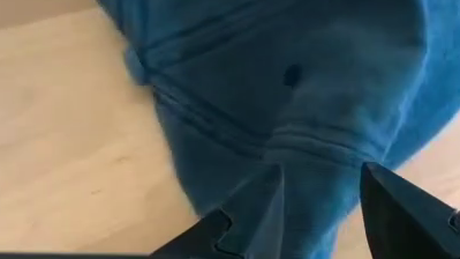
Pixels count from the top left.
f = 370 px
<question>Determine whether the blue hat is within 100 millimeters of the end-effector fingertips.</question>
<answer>Yes</answer>
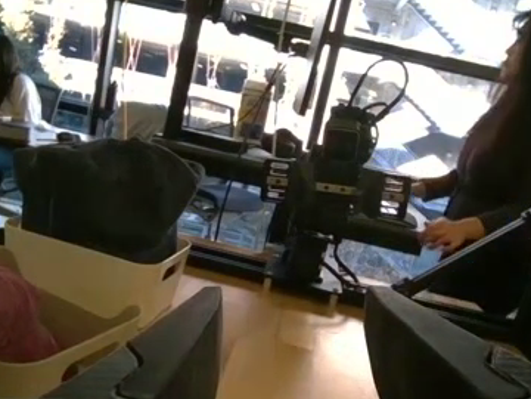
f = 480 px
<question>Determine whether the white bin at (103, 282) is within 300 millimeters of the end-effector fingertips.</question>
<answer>No</answer>
